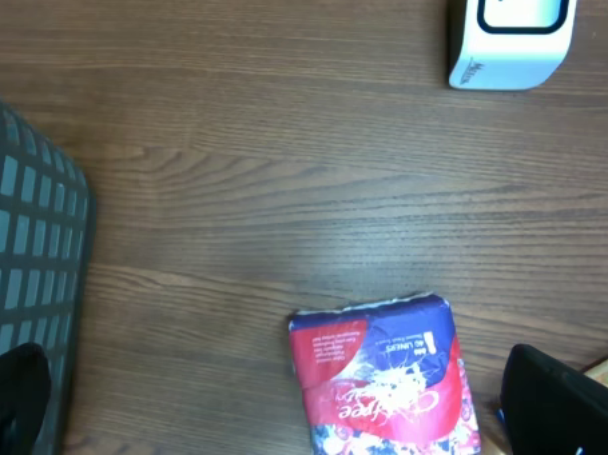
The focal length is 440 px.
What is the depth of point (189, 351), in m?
0.414
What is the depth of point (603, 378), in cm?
36.7
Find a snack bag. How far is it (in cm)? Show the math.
Position in the image: (378, 363)
Edges: (303, 395), (465, 371)
Span in the image = sqrt((465 - 303)**2 + (395 - 371)**2) = 164 px
Physical span ~ 13.0 cm
Distance from the camera = focal length * physical span / span in the image = 440 * 13.0 / 164 = 34.9 cm
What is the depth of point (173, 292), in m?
0.424
